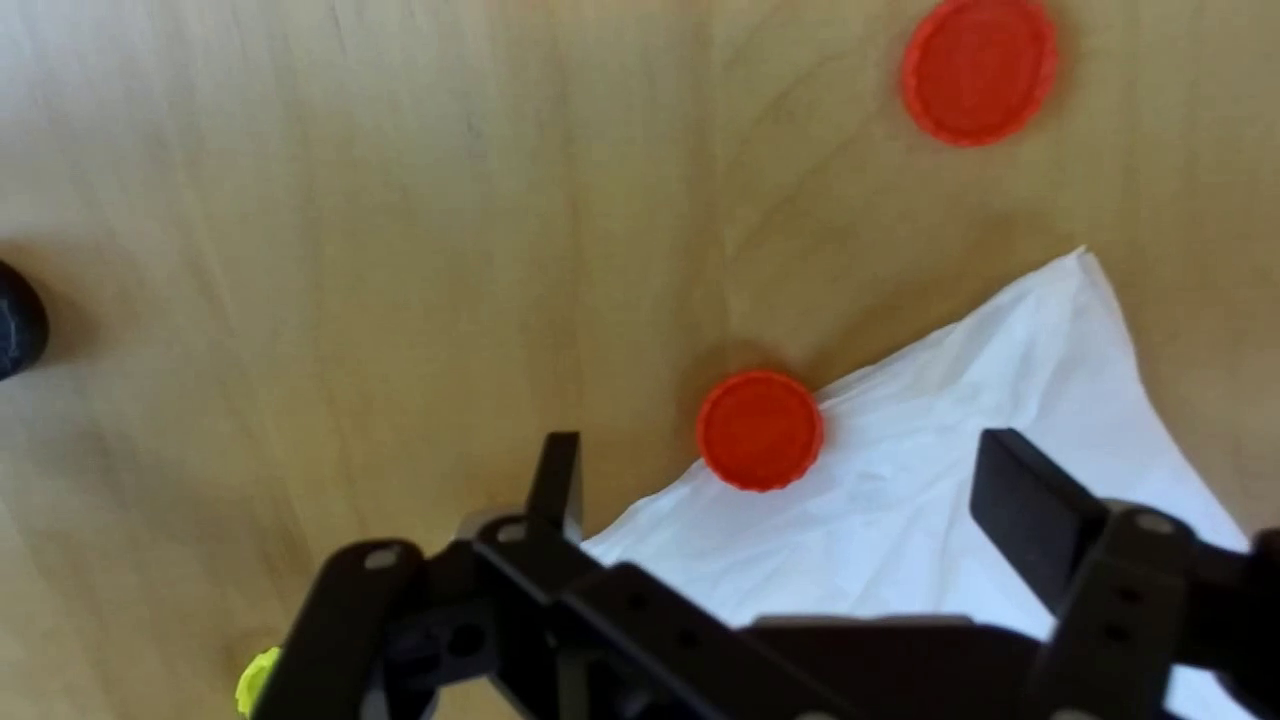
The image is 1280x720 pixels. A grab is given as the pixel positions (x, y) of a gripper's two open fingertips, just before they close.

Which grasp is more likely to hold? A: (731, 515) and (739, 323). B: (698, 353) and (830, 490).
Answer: A

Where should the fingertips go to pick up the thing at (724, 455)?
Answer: [[660, 462], [854, 384]]

